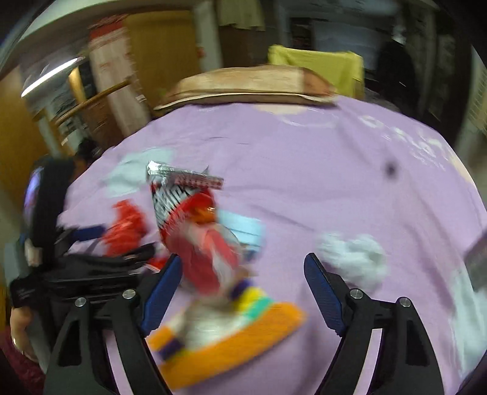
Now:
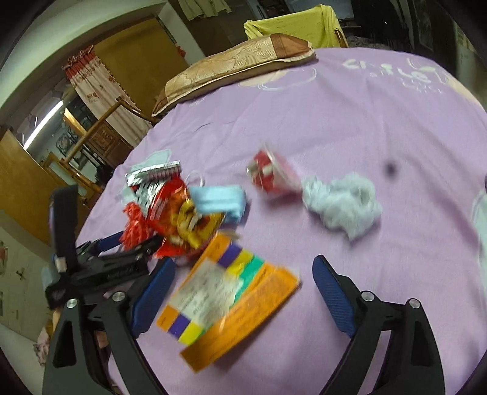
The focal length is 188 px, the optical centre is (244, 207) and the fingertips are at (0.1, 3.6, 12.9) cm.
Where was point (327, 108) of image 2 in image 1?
[345, 161]
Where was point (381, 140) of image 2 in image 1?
[388, 205]
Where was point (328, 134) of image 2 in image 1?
[343, 187]
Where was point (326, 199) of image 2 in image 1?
[345, 256]
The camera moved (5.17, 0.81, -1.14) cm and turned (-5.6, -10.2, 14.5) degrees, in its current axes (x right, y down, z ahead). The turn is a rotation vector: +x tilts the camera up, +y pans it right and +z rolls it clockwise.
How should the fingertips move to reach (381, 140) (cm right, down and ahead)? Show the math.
Match in image 1: (388, 205)
Lens distortion: too large to triangulate
Estimated depth ≈ 16.4 cm
Right of the camera ≈ 15.8 cm
Down from the camera ≈ -7.7 cm
Offset = (right, down, depth) − fingertips = (15.8, -7.7, 16.4) − (0.1, 3.6, 12.9) = (15.7, -11.3, 3.5) cm
Is that point where the fingertips would close? no
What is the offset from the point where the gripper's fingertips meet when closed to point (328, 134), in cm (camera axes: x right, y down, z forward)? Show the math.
Match in image 1: (343, 187)
Lens distortion: large, but it mostly cancels out here
Corrected for the turn = (343, 187) rotated by (5.6, 10.2, -14.5) degrees = (381, 132)
Disparity in x = 381 − 328 = 53 px
Pixels from centre = 381 − 244 = 137 px
Depth = (focal length × move right − pixels from centre × move ahead) / disparity = (188 × 5.17 − 137 × (-1.14)) / 53 = (971.96 − (-156.18)) / 53 = 1128.14 / 53 = 21.3 cm
Right of the camera ≈ 10.9 cm
Down from the camera ≈ -9.5 cm
Offset = (right, down, depth) − fingertips = (10.9, -9.5, 21.3) − (0.1, 3.6, 12.9) = (10.8, -13.1, 8.4) cm
Is that point where the fingertips would close? no
